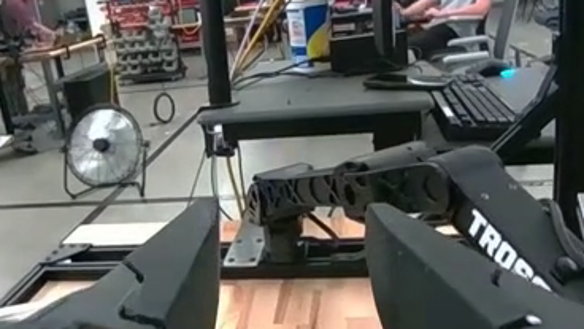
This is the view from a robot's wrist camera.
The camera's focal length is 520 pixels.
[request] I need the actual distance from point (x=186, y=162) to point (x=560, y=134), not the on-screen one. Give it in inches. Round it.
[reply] 119
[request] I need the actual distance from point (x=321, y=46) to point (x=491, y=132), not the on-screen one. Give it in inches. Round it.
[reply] 19
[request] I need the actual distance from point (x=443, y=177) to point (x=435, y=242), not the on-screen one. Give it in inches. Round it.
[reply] 11
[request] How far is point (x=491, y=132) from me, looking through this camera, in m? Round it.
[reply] 0.92
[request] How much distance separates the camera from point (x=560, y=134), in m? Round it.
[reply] 0.60
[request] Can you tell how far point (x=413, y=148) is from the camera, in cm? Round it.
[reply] 43
